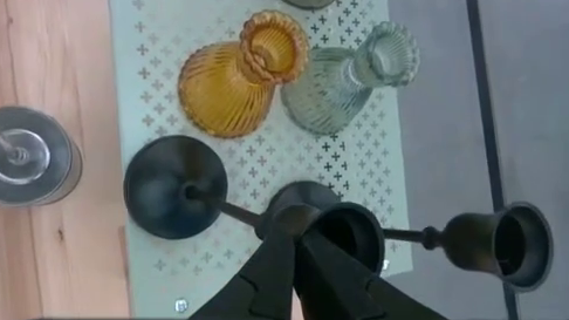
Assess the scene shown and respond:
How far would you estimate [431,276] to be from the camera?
1521mm

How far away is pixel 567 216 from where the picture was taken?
75.20 inches

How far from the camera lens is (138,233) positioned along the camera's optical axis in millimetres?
242

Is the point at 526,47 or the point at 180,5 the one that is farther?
the point at 526,47

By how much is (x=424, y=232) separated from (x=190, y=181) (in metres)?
0.14

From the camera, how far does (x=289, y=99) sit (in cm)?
28.3

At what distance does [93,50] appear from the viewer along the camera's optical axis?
14.98 inches

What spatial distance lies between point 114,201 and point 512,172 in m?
1.85

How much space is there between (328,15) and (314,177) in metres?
0.13

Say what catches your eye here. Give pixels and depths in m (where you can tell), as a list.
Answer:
- green stand (148, 95): 0.253 m
- tall black candlestick (178, 185): 0.233 m
- amber glass holder (237, 76)

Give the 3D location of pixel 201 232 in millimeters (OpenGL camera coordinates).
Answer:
(-57, -50, -260)

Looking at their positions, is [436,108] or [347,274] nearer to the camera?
[347,274]

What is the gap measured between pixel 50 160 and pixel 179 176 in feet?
0.39

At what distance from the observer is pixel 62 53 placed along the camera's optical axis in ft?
1.21

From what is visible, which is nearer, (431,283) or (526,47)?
(431,283)

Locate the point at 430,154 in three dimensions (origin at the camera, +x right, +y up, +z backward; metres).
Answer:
(0.588, 0.022, -1.596)

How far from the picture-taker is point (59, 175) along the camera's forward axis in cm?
27.9

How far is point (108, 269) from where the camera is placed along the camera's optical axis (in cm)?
36.4
